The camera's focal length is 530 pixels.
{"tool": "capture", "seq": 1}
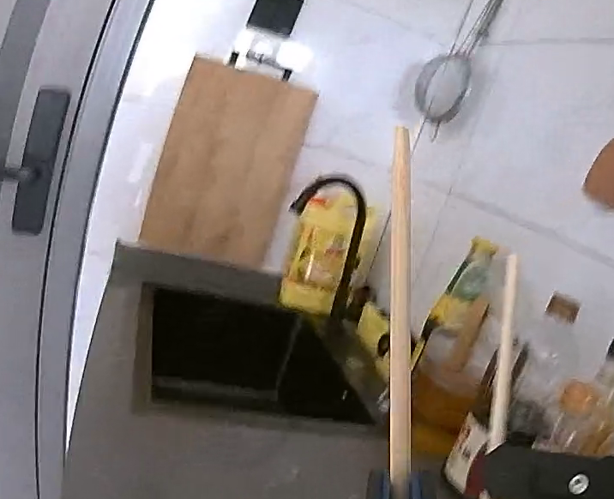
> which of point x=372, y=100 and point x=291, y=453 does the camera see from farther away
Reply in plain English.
Measured from the camera, the farther of point x=372, y=100 and point x=291, y=453 is point x=372, y=100.
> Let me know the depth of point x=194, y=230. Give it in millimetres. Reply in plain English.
The distance between the camera and point x=194, y=230 comes out to 1020 mm.
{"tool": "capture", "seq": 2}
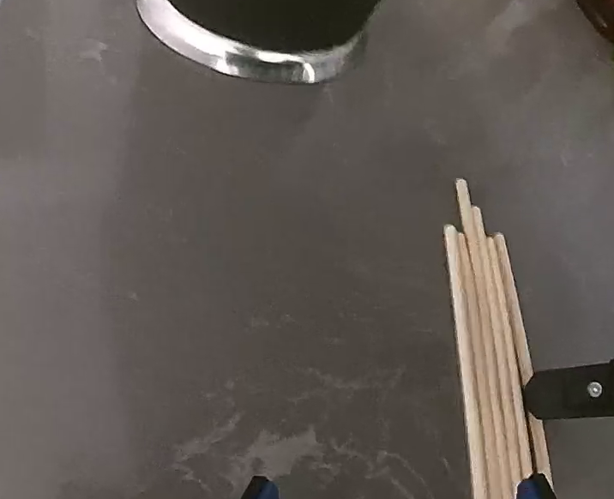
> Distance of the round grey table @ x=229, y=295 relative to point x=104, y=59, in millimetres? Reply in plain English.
The distance of point x=104, y=59 from the round grey table @ x=229, y=295 is about 119 mm.
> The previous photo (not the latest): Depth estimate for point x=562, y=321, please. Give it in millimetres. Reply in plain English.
Point x=562, y=321 is at a depth of 518 mm.
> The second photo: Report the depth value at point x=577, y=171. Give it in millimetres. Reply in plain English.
Along the camera's viewing axis, point x=577, y=171 is 290 mm out.
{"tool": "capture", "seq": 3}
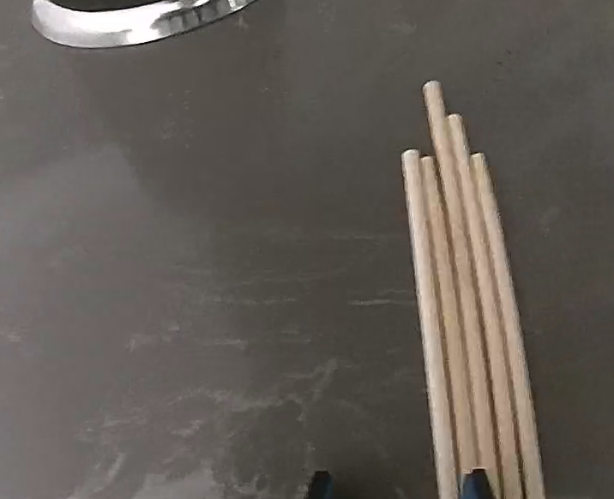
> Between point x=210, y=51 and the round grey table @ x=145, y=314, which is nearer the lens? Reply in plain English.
Checking the round grey table @ x=145, y=314 against point x=210, y=51, the one with less depth is the round grey table @ x=145, y=314.
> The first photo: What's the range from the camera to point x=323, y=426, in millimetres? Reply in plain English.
The estimated depth of point x=323, y=426 from the camera is 640 mm.
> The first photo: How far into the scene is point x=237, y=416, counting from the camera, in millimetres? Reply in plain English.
The scene depth at point x=237, y=416 is 608 mm.
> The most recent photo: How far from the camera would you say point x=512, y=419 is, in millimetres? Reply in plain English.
The scene depth at point x=512, y=419 is 126 mm.
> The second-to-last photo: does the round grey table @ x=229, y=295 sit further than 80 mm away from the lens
Yes
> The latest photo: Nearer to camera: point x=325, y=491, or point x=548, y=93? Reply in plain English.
Of point x=325, y=491 and point x=548, y=93, the lower depth value goes to point x=325, y=491.
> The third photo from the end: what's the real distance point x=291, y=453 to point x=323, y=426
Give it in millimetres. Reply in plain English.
The Euclidean distance from point x=291, y=453 to point x=323, y=426 measures 89 mm.
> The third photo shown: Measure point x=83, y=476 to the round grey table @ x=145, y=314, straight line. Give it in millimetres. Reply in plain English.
Point x=83, y=476 and the round grey table @ x=145, y=314 are 48 mm apart.
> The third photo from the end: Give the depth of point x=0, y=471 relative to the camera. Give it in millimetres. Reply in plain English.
The estimated depth of point x=0, y=471 from the camera is 1081 mm.
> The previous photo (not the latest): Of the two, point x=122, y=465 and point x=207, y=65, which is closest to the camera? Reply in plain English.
In the depth comparison of point x=122, y=465 and point x=207, y=65, the closer one is point x=122, y=465.
